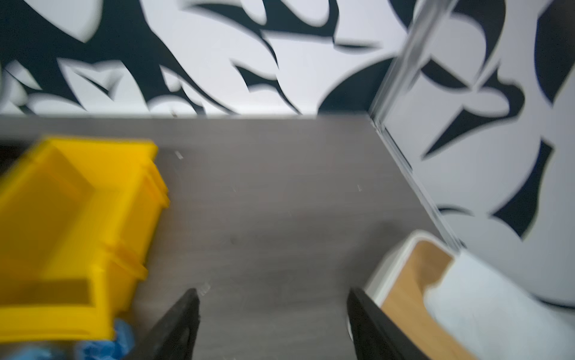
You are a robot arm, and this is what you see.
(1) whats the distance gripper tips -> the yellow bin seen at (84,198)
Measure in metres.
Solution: 0.290 meters.
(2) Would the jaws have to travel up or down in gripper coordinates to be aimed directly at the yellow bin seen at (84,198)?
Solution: Down.
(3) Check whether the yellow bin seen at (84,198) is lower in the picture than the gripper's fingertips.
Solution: No.
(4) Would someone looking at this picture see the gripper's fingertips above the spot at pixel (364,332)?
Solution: Yes.
